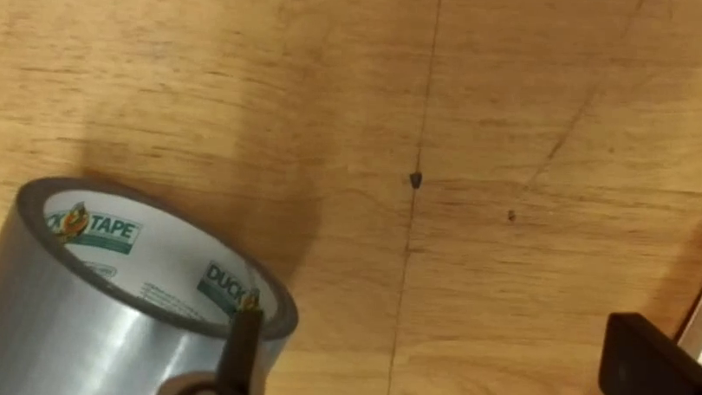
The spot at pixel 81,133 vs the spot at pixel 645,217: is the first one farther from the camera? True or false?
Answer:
false
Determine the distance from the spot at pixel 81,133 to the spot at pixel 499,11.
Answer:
156 mm
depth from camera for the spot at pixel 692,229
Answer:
269 mm
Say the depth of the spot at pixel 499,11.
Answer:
236 mm
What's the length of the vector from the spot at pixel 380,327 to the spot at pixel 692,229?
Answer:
134 mm
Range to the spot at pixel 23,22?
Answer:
214 mm
